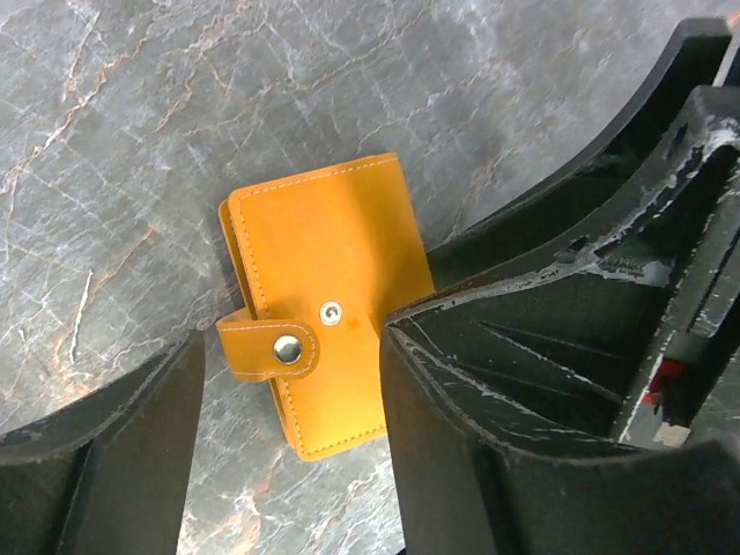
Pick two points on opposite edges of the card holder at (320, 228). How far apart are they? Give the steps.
True span ≈ 10.2 cm
Opposite edges: (292, 175), (359, 443)
Span in pixels = sqrt((359 - 292)^2 + (443 - 175)^2) = 276 px
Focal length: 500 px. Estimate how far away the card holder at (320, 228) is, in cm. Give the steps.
Distance from the camera = focal length * true span / span in pixels = 500 * 10.2 / 276 = 18.5 cm
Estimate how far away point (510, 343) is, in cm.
15.1
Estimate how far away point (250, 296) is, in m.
0.181
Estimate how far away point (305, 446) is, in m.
0.178
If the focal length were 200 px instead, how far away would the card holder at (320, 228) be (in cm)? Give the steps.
Distance from the camera = focal length * true span / span in pixels = 200 * 10.2 / 276 = 7.4 cm
